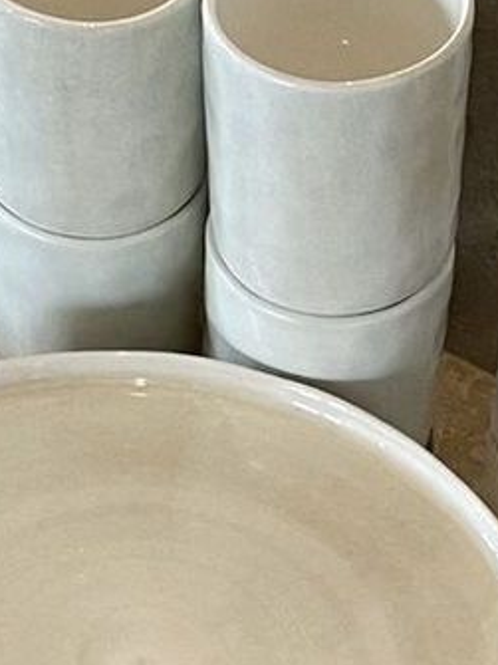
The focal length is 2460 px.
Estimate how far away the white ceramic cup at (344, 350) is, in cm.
84.4
